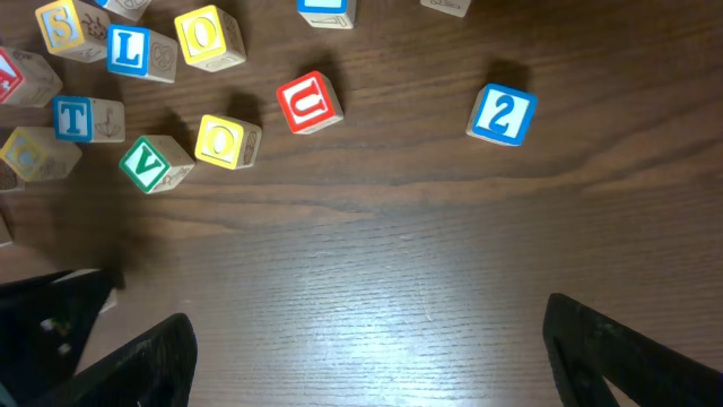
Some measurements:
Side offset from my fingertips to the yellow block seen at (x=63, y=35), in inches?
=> Close to 7.8 in to the left.
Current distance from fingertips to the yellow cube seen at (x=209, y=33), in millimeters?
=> roughly 215 mm
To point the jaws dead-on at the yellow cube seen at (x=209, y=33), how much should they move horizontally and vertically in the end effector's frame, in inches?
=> The gripper should go 3.7 in to the left and 2.8 in up.
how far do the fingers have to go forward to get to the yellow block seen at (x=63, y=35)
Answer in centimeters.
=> Roughly 19.4 cm ahead of the tips.
